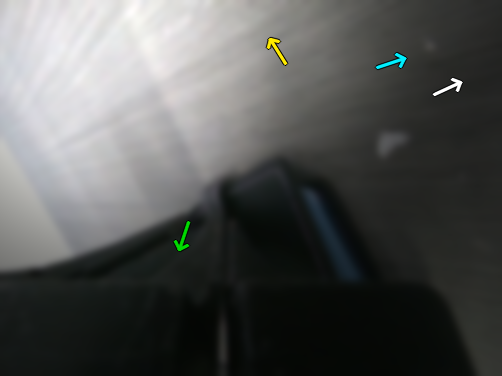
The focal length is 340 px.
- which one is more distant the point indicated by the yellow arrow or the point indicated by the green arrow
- The point indicated by the green arrow is the farther one.
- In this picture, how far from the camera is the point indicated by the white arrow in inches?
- 3.2 inches from the camera.
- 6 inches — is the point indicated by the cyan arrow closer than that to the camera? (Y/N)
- Y
